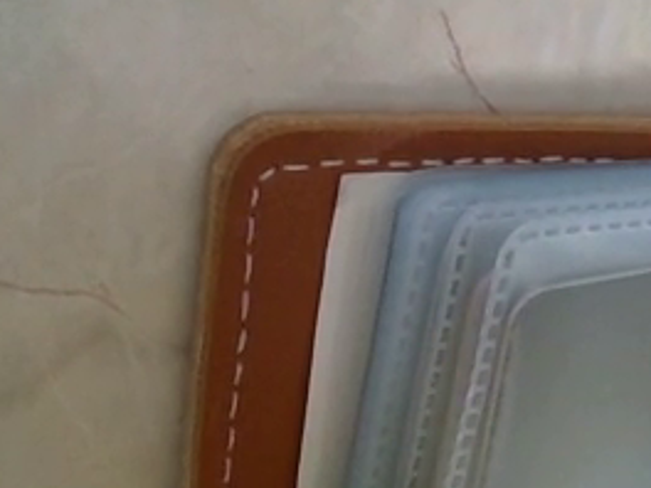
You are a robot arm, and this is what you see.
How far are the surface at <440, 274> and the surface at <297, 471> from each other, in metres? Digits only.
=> 0.021
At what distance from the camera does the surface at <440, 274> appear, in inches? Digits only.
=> 3.1
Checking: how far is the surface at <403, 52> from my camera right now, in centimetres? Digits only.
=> 7.4
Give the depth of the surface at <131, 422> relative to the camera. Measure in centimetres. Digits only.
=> 7.7
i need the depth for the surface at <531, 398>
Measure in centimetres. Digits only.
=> 8.6
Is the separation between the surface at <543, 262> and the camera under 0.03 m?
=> no
